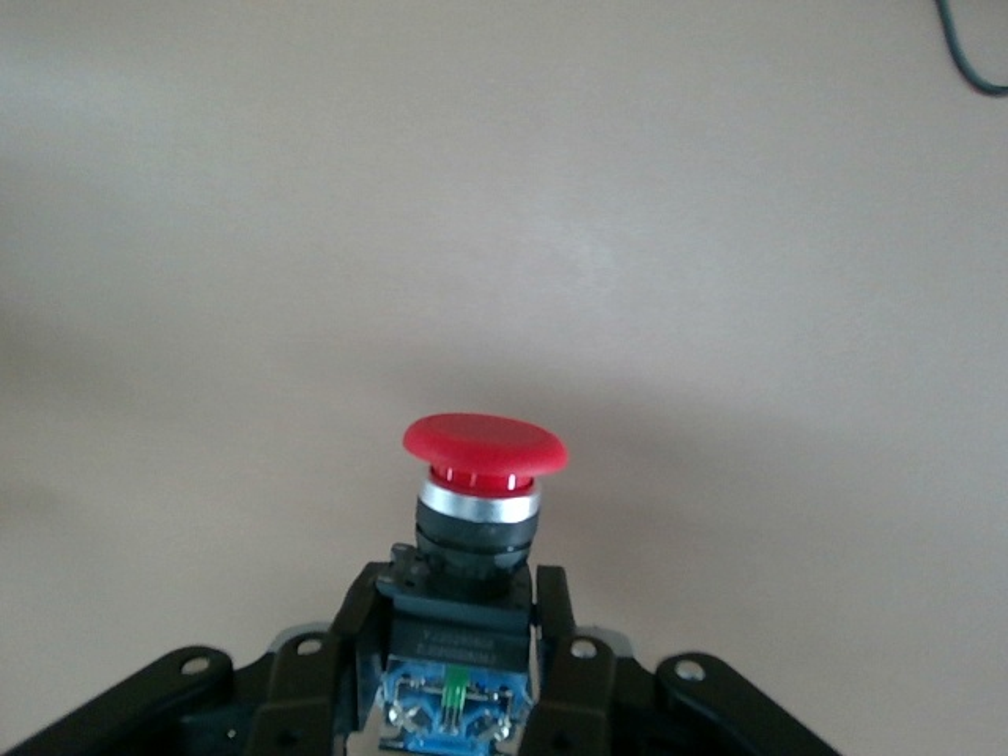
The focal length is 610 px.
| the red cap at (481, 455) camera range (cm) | 14.3 |
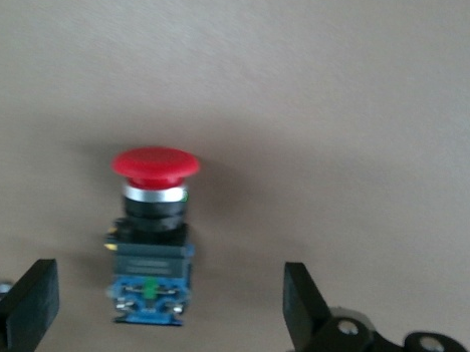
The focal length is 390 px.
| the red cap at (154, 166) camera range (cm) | 17.4 |
